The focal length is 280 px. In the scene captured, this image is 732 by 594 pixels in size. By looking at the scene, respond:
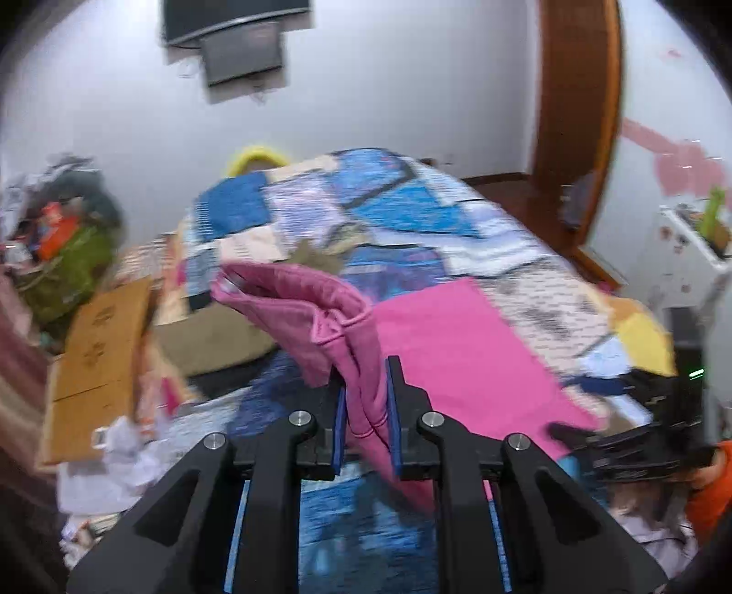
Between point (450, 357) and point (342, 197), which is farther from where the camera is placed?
point (342, 197)

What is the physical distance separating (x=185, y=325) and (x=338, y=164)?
1.937ft

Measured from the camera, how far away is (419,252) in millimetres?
464

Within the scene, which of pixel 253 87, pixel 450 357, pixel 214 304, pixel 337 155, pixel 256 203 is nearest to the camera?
pixel 450 357

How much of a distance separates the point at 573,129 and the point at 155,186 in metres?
2.74

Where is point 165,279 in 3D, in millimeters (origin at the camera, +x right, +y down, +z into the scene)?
(-623, -48, 707)

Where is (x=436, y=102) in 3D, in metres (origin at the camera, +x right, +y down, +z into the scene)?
(0.436, -1.227, 1.450)

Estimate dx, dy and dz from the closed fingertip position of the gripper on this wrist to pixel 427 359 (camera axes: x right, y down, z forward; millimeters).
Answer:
(57, 27, 128)

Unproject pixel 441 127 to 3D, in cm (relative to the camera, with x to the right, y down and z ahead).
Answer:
(49.1, -111.4, 158.5)

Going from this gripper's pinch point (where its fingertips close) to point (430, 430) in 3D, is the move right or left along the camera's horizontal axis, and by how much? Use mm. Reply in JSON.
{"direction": "right", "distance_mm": 18}

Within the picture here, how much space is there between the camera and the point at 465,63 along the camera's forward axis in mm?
1297

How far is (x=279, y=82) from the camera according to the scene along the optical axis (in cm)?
107.3

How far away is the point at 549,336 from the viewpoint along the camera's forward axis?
0.31 m

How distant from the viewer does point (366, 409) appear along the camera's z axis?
0.11m

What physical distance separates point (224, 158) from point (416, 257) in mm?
1311

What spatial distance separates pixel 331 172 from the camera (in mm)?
741

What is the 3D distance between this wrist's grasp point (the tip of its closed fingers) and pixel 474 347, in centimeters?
17.6

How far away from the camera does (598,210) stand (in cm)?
102.8

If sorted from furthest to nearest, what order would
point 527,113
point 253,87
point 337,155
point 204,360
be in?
1. point 527,113
2. point 253,87
3. point 337,155
4. point 204,360

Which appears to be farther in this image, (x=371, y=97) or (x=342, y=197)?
(x=371, y=97)

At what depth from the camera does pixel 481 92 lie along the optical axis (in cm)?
147.5

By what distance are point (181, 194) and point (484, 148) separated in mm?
2092

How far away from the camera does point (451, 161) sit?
1.80 m

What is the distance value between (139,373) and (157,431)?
0.576ft

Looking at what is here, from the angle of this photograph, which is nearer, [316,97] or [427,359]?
[427,359]

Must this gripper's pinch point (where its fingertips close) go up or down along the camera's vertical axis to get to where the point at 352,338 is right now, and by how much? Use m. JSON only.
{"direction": "up", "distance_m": 0.020}

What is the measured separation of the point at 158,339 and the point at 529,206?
7.170ft
